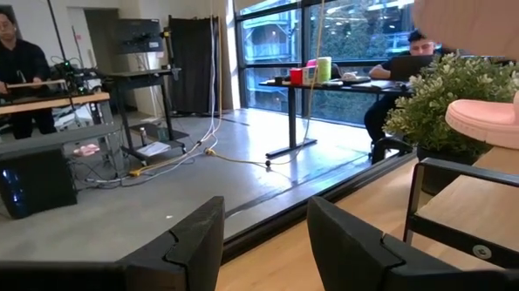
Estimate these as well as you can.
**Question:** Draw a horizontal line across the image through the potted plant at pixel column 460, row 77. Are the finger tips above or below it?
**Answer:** below

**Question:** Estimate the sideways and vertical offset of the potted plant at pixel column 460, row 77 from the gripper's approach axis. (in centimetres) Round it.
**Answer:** right 30 cm / up 3 cm

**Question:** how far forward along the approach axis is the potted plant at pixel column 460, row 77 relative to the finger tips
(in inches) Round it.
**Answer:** about 12 in

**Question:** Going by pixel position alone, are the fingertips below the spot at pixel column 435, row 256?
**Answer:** no

